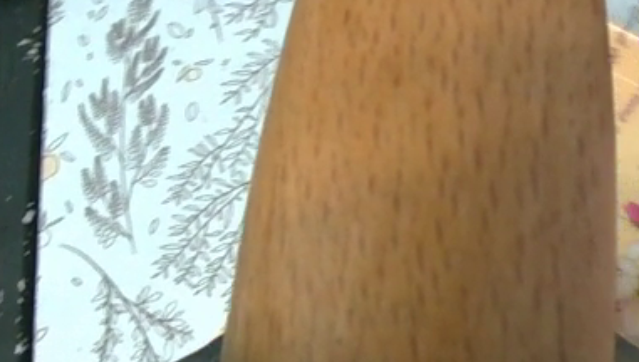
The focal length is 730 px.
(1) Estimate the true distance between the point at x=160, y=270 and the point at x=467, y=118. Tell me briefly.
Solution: 23.0 centimeters or so.
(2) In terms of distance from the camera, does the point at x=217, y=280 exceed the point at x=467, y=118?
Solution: yes
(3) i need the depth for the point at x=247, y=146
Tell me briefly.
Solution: 28.3 centimeters.
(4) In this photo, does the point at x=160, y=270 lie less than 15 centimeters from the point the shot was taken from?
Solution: no
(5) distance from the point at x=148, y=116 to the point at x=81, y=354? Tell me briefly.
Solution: Roughly 9.2 centimeters.
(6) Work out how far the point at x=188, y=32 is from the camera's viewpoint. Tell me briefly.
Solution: Somewhere near 30.8 centimeters.
